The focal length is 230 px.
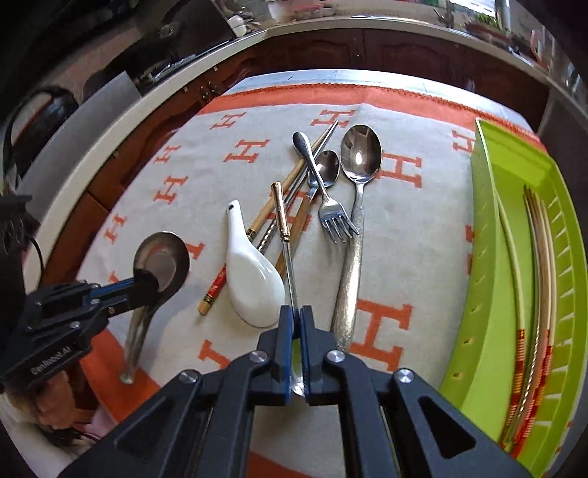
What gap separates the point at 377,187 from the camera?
0.582ft

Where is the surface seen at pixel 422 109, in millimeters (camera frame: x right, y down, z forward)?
(176, -199, 225)

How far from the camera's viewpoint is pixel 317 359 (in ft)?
0.256

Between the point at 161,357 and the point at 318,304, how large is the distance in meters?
0.135

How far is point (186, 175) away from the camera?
0.251 metres

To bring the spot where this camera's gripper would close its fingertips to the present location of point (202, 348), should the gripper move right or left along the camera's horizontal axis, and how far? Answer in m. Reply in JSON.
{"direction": "left", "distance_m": 0.069}

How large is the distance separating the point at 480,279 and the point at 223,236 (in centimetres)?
19.8

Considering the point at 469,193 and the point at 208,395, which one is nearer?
the point at 208,395

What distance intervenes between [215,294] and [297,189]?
0.366 ft

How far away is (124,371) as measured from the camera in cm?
13.4

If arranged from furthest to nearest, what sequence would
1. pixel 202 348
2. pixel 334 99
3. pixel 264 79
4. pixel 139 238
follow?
pixel 264 79
pixel 334 99
pixel 139 238
pixel 202 348

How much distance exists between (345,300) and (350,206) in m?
0.077

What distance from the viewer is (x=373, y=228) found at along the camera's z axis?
16.1 cm

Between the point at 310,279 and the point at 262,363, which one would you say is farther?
the point at 310,279

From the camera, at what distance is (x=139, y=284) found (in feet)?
0.393

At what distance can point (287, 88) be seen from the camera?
32.0cm

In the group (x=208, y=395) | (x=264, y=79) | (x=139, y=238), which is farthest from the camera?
(x=264, y=79)

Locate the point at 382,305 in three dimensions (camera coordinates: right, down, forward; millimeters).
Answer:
(56, 33, 134)

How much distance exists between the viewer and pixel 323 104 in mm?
264

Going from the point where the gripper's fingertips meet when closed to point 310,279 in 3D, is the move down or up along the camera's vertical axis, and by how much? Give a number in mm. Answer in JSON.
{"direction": "up", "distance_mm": 19}

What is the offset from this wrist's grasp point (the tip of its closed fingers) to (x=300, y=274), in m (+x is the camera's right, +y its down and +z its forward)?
(0.003, -0.022, 0.027)

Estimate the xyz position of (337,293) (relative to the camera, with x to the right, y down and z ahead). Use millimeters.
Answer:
(28, 26, 144)

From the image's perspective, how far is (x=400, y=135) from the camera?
204mm

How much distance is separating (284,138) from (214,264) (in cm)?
16.6

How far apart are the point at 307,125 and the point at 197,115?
27.1cm

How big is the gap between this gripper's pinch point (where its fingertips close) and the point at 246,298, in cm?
3.6

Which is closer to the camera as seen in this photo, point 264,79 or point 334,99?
point 334,99
